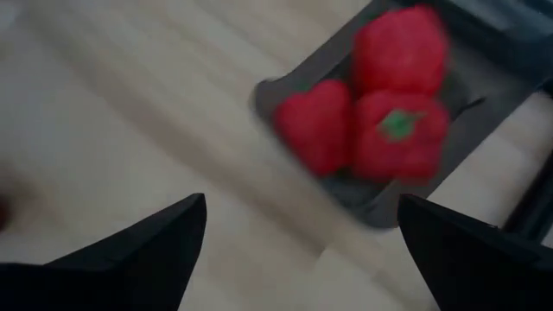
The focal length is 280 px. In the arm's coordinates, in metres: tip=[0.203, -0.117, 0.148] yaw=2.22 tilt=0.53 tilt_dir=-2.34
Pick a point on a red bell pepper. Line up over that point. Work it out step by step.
Red bell pepper: at (400, 44)
Where the gripper would land: (304, 204)
Error right in the picture ≈ 0.072 m
Error up in the picture ≈ 0.118 m
Picture right, in the arm's axes = (cos(yaw), sin(yaw)) = (cos(2.22), sin(2.22)) = (-0.605, 0.797)
Picture up, in the arm's axes = (-sin(yaw), cos(yaw)) = (-0.797, -0.605)
Move = error right × picture right + error up × picture up = 0.072 × (-0.605, 0.797) + 0.118 × (-0.797, -0.605) = (-0.138, -0.014) m
Target = tip + move = (0.203, -0.117) + (-0.138, -0.014) = (0.065, -0.131) m
Length of the move = √((-0.138)² + (-0.014)²) = 0.139 m
Lined up to begin with (within 0.02 m)? 0.139 ≥ 0.02, so no
